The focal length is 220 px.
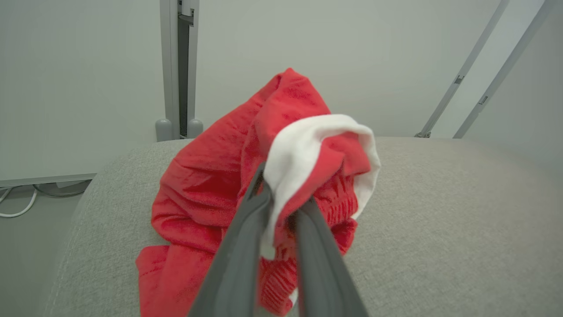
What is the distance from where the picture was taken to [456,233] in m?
0.235

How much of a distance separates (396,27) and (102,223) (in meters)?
0.814

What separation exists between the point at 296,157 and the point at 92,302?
0.175 metres

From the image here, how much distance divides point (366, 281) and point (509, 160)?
1.862ft

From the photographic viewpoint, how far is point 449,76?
868 mm

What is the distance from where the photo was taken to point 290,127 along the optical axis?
8.2 centimetres

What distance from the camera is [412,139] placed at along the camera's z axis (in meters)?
0.452

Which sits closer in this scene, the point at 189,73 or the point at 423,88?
the point at 189,73

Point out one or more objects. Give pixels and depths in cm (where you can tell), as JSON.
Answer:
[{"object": "white cable", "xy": [26, 209]}, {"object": "seat", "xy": [440, 220], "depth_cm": 24.8}]

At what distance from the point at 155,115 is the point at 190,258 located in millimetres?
492

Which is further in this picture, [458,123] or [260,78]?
[458,123]

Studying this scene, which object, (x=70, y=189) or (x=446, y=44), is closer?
(x=70, y=189)

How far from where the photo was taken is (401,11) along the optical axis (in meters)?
0.607

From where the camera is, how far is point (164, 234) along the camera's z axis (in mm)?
163

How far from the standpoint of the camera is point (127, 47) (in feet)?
1.418

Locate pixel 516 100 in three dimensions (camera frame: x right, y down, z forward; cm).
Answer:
(80.7, -19.5, 68.3)

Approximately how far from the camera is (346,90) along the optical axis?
0.712 m

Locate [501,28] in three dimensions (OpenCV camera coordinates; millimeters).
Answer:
(795, -460, 708)
